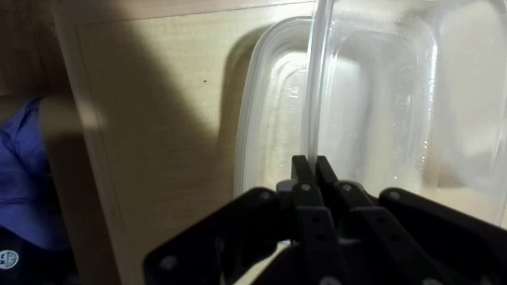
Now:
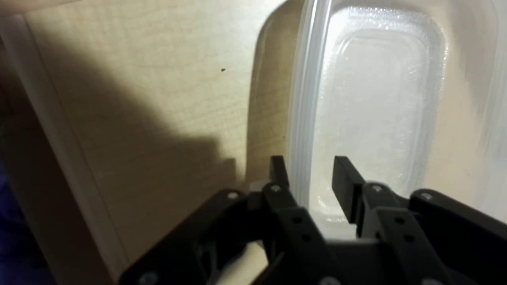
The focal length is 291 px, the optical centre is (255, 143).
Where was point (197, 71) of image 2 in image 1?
[186, 79]
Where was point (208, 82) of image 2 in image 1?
[193, 88]
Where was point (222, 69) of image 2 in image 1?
[204, 81]
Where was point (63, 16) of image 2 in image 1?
[101, 32]
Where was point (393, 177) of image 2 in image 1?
hidden
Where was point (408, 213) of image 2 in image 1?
on the gripper
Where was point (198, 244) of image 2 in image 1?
on the gripper
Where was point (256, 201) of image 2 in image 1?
on the gripper
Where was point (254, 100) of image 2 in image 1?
[225, 106]
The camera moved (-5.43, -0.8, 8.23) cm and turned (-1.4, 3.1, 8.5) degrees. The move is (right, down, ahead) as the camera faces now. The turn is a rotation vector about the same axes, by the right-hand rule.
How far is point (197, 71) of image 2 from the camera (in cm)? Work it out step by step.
Same point in image 1: (186, 79)
Lens distortion: small
Without the rotation = (186, 79) rotated by (1.4, -3.1, -8.5) degrees = (159, 83)
Parallax in x = 159 - 197 = -38 px
Pixels from centre = 159 - 255 = -96 px
Depth = (focal length * move right - pixels from centre * move ahead) / parallax = (291 * (-5.43) - (-96) * 8.23) / (-38) = (-1580.13 - (-790.08)) / (-38) = -790.05 / (-38) = 20.8 cm
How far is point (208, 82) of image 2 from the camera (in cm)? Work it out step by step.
Same point in image 1: (193, 88)
Lens distortion: small
Without the rotation = (193, 88) rotated by (1.4, -3.1, -8.5) degrees = (168, 91)
Parallax in x = 168 - 208 = -40 px
Pixels from centre = 168 - 255 = -87 px
Depth = (focal length * move right - pixels from centre * move ahead) / parallax = (291 * (-5.43) - (-87) * 8.23) / (-40) = (-1580.13 - (-716.01)) / (-40) = -864.12 / (-40) = 21.6 cm
